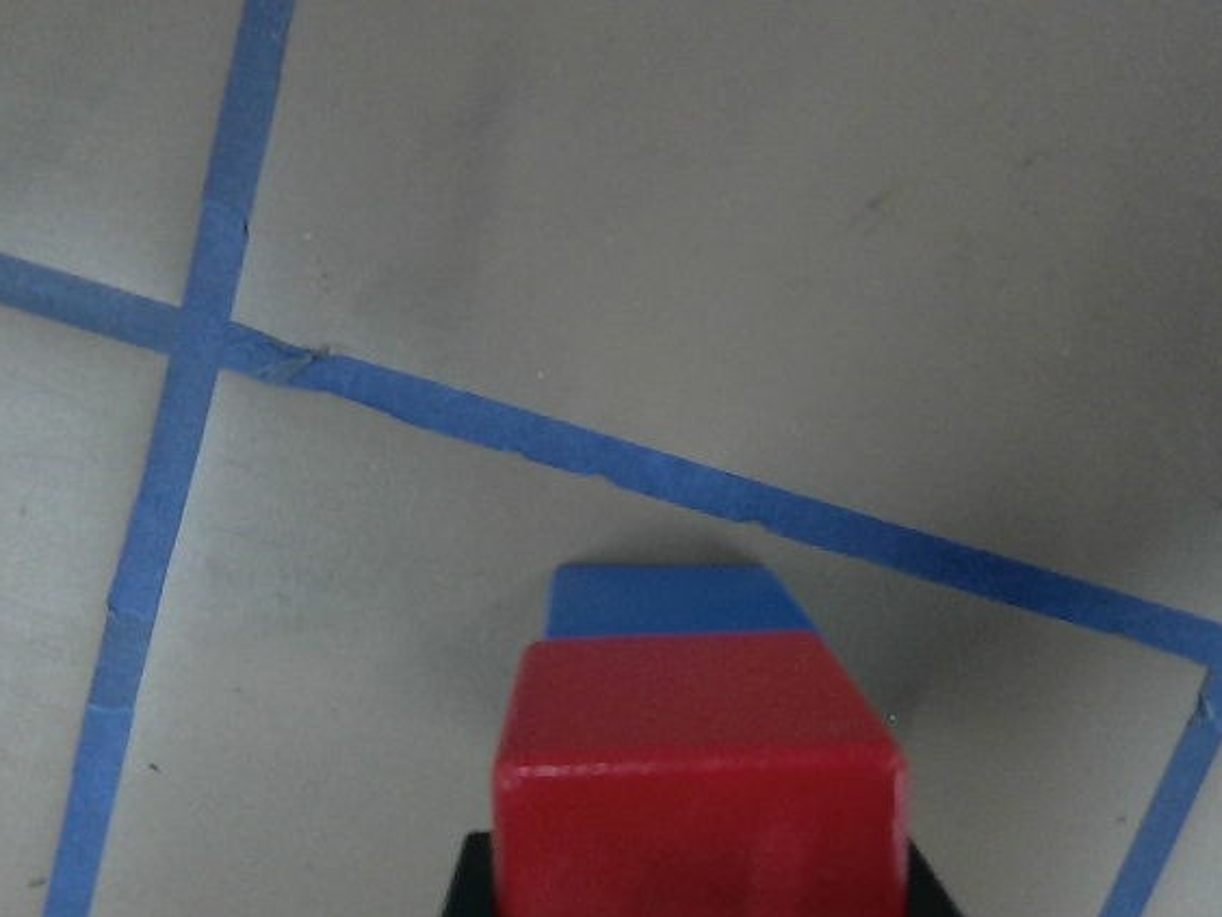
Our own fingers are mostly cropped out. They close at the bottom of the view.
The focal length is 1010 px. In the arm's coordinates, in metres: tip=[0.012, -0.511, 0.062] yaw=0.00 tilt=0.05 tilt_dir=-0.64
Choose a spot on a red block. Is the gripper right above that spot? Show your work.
Red block: at (703, 822)
Spot straight below the gripper: (683, 883)
Gap right in the picture ≈ -0.001 m
Gap up in the picture ≈ 0.026 m
Picture right, in the arm's axes = (cos(yaw), sin(yaw)) = (cos(0.00), sin(0.00)) = (1.000, 0.000)
Picture up, in the arm's axes = (-sin(yaw), cos(yaw)) = (0.000, 1.000)
Move = gap right · picture right + gap up · picture up = -0.001 · (1.000, 0.000) + 0.026 · (0.000, 1.000) = (-0.001, 0.026) m
New position = tip + move = (0.012, -0.511) + (-0.001, 0.026) = (0.011, -0.485) m
Length of the move = √((-0.001)² + 0.026²) = 0.026 m
Lined up (within 0.02 m)? 0.026 ≥ 0.02, so no
